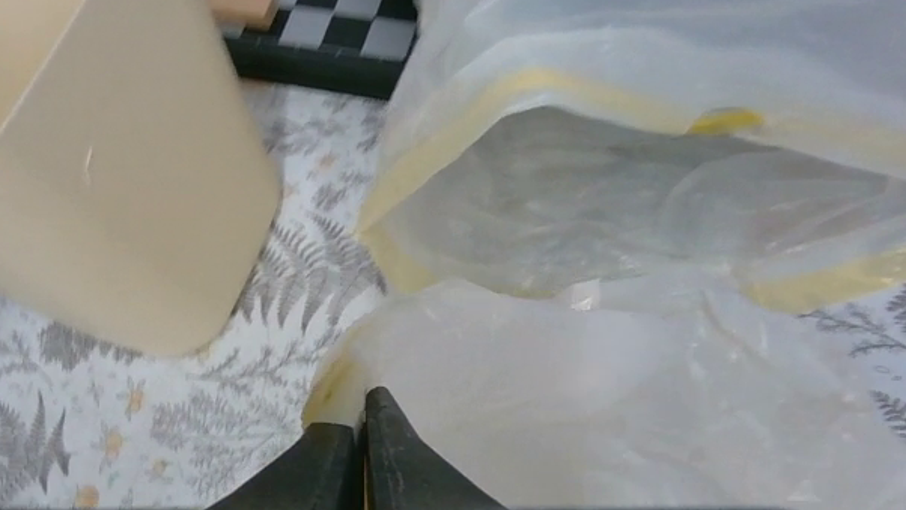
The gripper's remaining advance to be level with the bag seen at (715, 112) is 17 cm.
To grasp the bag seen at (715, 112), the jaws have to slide right.
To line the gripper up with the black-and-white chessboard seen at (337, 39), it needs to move 2 cm to the left.
